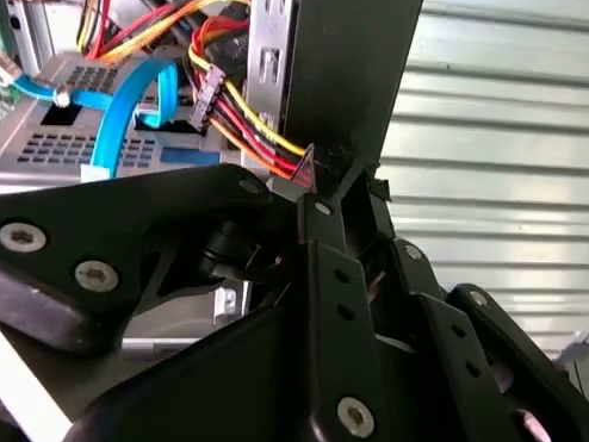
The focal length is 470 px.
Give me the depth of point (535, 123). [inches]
Somewhere near 15 inches.
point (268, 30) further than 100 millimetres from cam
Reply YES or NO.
YES
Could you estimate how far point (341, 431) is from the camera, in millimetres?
Roughly 62 millimetres.
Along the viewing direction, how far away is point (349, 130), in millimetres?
Approximately 159 millimetres.
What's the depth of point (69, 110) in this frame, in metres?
Point (69, 110) sits about 0.25 metres away.
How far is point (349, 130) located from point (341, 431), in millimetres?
Straight line: 114 millimetres.
